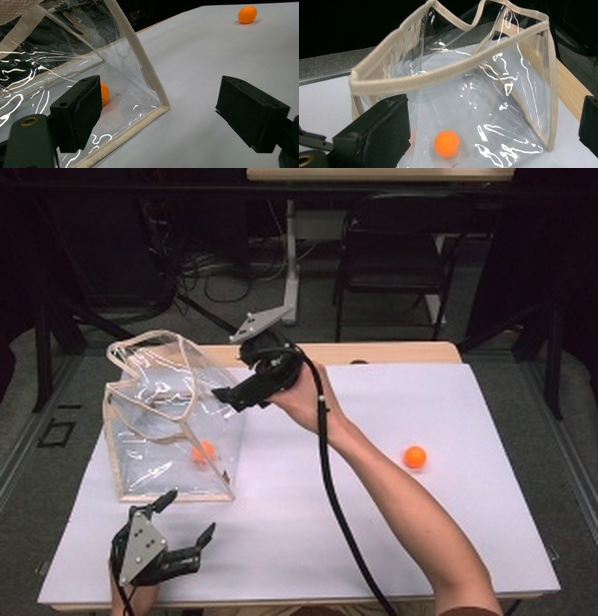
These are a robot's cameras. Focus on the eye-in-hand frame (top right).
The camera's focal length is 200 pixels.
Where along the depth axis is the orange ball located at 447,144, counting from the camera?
It's roughly 31.9 centimeters from the lens.
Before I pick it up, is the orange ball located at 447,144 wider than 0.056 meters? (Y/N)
N.
